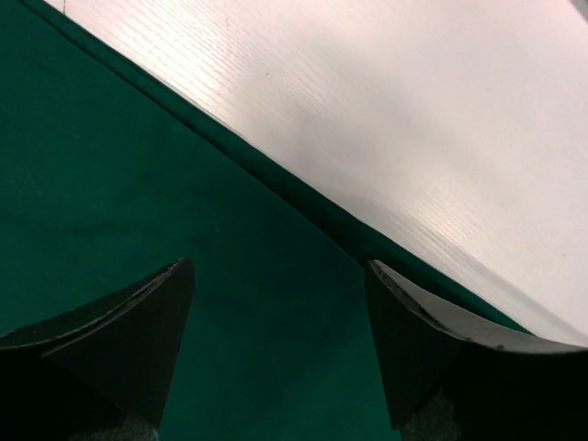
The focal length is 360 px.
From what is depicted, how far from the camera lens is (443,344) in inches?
2.87

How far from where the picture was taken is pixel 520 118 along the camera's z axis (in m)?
0.244

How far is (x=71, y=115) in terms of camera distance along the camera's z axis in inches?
8.19

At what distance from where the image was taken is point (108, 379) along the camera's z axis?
0.268 feet

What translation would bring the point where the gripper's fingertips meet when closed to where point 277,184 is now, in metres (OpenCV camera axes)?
(-0.005, -0.044, 0.088)

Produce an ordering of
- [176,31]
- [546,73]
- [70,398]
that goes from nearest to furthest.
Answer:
[70,398] → [176,31] → [546,73]

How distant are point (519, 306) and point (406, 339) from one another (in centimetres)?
25.3

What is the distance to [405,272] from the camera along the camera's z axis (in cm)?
26.9

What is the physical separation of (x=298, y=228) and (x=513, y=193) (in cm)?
16.0

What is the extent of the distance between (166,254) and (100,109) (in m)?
0.096

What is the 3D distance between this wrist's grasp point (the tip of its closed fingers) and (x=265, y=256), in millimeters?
93

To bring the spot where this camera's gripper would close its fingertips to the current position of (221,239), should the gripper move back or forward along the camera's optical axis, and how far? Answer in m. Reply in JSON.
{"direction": "forward", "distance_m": 0.087}

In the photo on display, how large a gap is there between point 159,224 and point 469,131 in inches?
8.46

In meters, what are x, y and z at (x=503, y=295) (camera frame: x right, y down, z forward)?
(0.170, 0.057, 0.287)

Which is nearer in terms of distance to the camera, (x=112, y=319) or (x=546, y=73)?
(x=112, y=319)

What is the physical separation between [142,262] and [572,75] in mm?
312

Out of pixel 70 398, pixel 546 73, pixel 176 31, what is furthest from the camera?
pixel 546 73

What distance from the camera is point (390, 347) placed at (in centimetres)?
11.4

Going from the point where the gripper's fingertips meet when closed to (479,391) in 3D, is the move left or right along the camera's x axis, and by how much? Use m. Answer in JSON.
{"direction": "right", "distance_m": 0.036}

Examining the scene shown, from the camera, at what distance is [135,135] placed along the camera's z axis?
0.702ft

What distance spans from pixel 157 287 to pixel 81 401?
4.1 centimetres

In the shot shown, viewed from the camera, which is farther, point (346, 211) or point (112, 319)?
point (346, 211)

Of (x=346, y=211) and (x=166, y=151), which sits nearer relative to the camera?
(x=166, y=151)

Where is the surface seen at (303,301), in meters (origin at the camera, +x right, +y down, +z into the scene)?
(0.008, 0.054, 0.253)

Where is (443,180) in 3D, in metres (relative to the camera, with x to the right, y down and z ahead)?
(0.106, -0.031, 0.251)

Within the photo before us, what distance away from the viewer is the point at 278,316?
0.255m

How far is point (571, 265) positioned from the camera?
0.285 m
